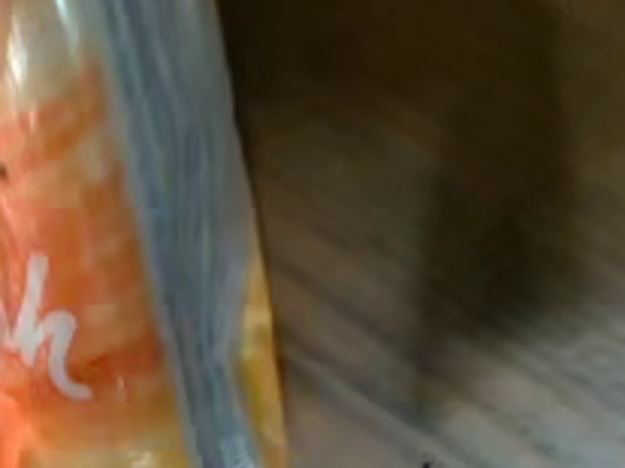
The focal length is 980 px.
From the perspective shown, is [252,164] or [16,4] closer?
[16,4]

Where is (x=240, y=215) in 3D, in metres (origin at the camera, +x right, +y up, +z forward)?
(-0.008, 0.002, 0.101)

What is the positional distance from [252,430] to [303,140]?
0.101ft

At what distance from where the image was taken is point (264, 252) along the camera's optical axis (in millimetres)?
108

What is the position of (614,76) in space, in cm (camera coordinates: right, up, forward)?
(2.7, 1.5, 9.5)

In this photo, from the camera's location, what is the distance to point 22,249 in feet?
0.277

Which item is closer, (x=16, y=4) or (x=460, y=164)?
(x=16, y=4)

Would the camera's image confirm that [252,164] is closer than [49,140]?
No

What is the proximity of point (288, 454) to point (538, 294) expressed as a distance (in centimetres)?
3.5

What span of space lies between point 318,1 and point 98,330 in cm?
3.9

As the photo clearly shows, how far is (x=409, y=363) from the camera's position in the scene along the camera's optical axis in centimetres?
11.0

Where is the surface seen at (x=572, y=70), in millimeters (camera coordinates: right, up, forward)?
(24, 15, 95)

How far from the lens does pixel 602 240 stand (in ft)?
0.331

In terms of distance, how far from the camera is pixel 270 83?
0.330ft

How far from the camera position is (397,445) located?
11.4 centimetres

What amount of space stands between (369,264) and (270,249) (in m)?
0.011

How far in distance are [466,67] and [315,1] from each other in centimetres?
1.6

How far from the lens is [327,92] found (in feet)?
0.328

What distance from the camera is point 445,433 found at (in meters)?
0.113

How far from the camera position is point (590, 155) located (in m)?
0.098
